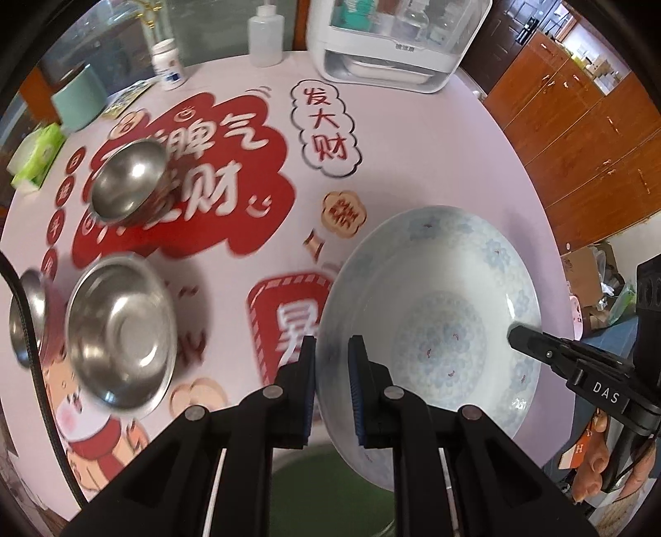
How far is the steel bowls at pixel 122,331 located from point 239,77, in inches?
17 inches.
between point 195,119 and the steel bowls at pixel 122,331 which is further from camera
Point 195,119.
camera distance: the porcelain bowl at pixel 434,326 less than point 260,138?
Yes.
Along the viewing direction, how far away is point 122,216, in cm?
18 centimeters.
